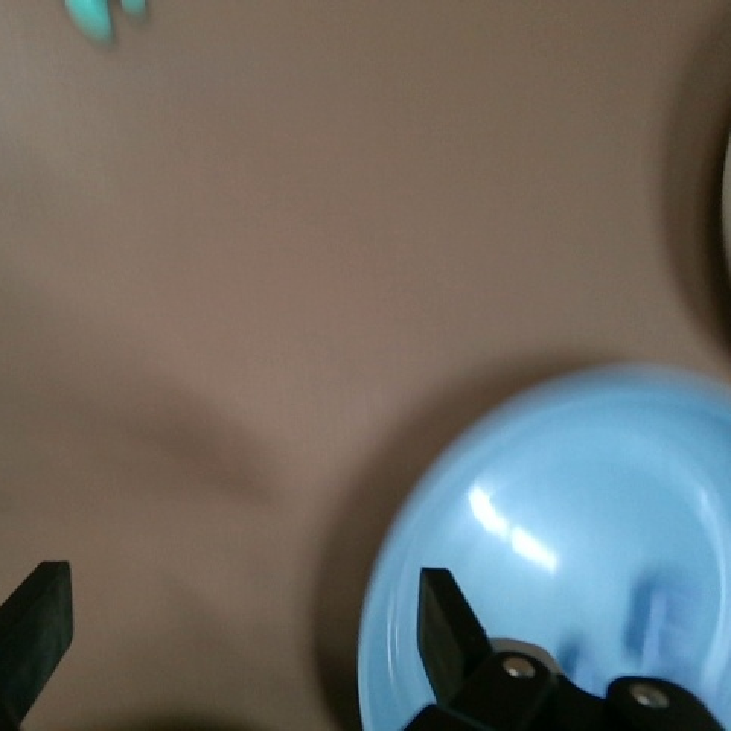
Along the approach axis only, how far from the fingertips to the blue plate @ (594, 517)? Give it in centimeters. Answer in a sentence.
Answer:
In the gripper's forward direction, the gap from the tips to the blue plate measures 6.9 cm.
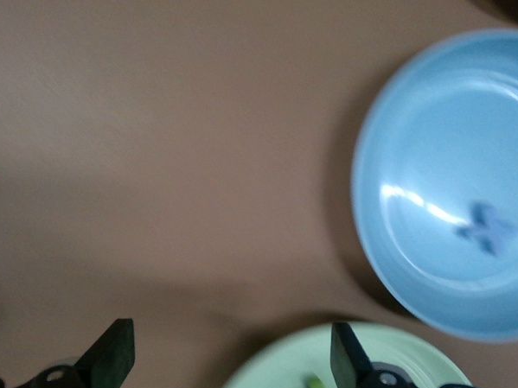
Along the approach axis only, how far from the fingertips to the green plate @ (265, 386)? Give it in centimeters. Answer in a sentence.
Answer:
In the gripper's forward direction, the gap from the tips to the green plate @ (265, 386) measures 5.2 cm.
